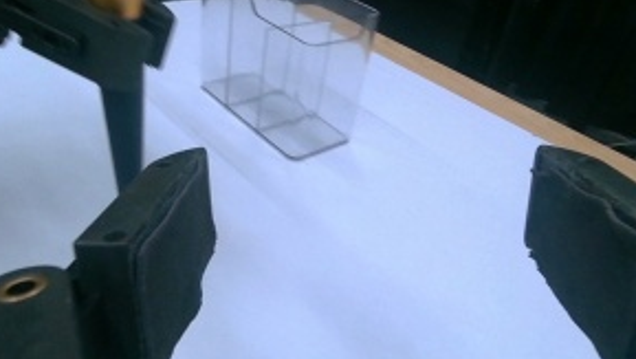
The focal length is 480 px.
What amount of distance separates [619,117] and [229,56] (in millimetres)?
1950

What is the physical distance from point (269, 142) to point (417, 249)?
0.431ft

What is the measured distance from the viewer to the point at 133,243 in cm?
6.5

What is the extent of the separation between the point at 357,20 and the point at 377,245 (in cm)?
15.2

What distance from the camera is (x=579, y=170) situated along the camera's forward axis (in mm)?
83

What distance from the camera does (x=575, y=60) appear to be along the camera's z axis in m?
1.823

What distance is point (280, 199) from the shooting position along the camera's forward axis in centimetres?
29.9

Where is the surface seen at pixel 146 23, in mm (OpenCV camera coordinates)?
(-62, -57, 171)

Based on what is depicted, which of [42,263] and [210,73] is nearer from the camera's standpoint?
[42,263]

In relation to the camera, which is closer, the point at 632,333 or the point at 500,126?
the point at 632,333

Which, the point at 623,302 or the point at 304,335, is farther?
the point at 304,335

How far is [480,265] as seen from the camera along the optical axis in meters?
0.281

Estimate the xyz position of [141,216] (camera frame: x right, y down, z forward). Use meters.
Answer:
(-0.025, 0.005, 0.070)

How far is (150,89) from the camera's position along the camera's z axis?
14.91 inches

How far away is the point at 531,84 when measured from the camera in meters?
1.967

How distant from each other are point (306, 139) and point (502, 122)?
20.5 cm

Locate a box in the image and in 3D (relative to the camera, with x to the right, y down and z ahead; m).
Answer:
(289, 53), at (-0.018, -0.078, 0.294)

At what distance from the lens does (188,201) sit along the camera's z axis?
0.082 meters
